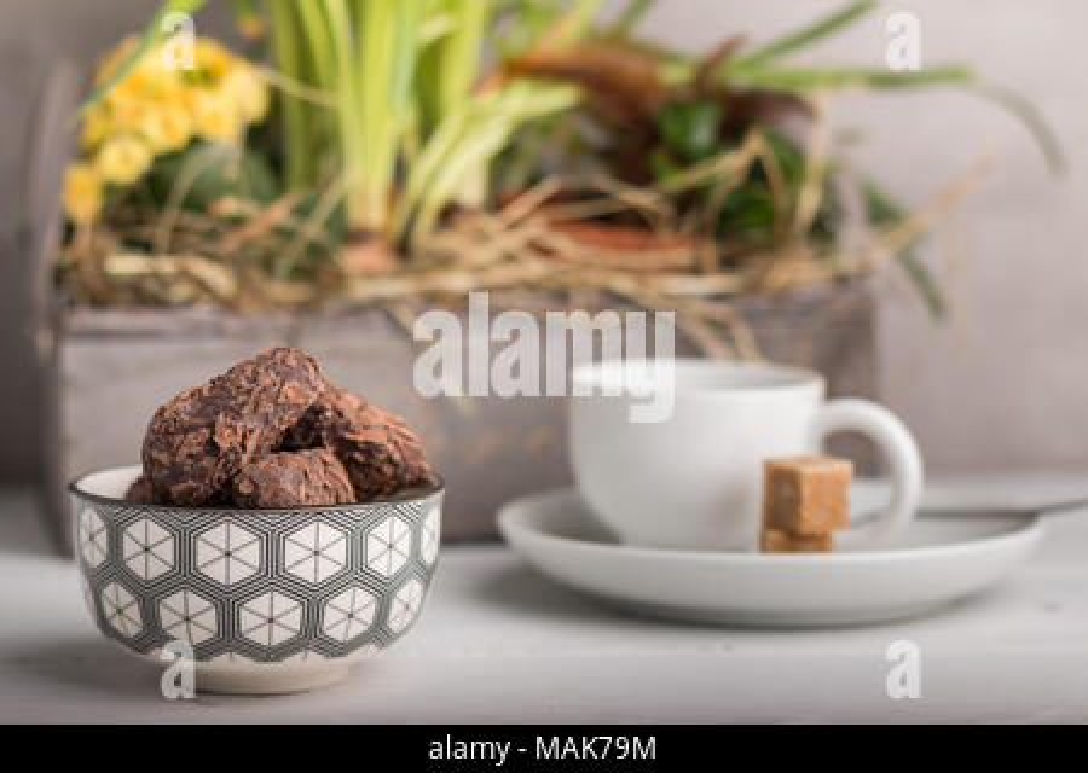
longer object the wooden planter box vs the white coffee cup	The wooden planter box.
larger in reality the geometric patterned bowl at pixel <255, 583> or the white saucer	The white saucer.
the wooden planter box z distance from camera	81.8 cm.
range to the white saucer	67.3 cm.
